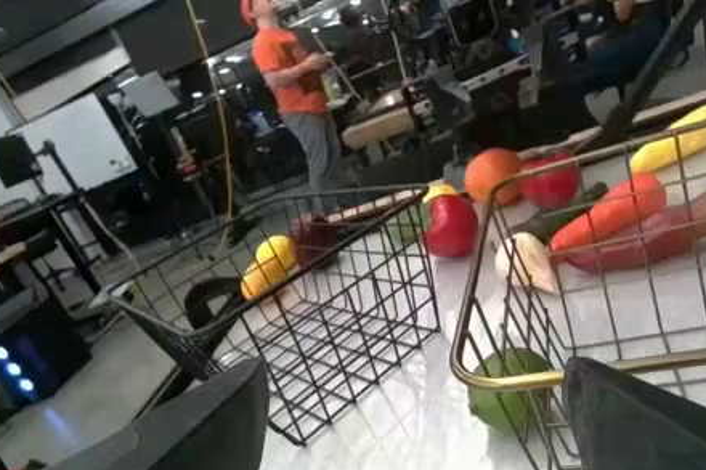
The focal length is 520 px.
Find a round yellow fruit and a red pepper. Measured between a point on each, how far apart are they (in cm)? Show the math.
Round yellow fruit: at (275, 249), depth ≈ 73.3 cm
Red pepper: at (657, 241), depth ≈ 40.6 cm
Offset in the image plane ≈ 35.9 cm
Depth offset = 73.3 - 40.6 = 32.7 cm
Total distance = √(offset in the image plane² + depth offset²) = √(35.9² + 32.7²) = 48.6 cm
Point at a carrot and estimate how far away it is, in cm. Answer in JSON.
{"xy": [610, 214], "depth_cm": 47.4}
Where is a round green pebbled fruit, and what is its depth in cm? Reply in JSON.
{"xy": [517, 361], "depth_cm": 30.2}
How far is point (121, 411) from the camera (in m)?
2.667
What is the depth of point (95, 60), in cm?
434.8
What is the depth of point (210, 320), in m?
0.722
